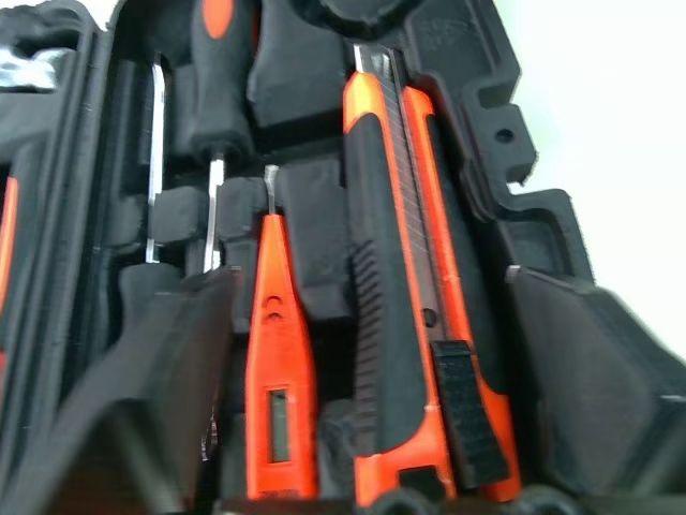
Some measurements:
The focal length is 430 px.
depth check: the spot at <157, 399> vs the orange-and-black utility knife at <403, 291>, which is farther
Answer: The orange-and-black utility knife at <403, 291>.
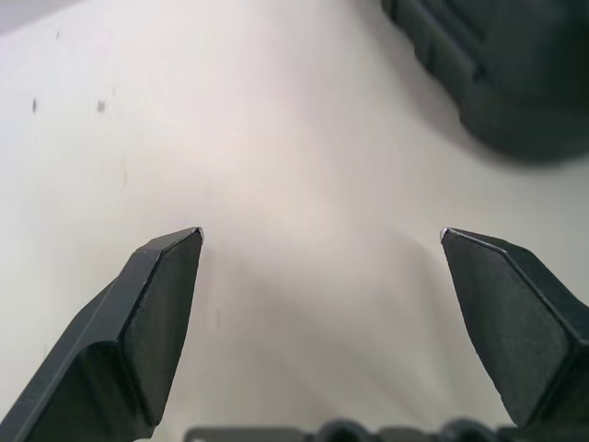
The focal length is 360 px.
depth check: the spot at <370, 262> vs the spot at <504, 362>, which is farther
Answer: The spot at <370, 262>.
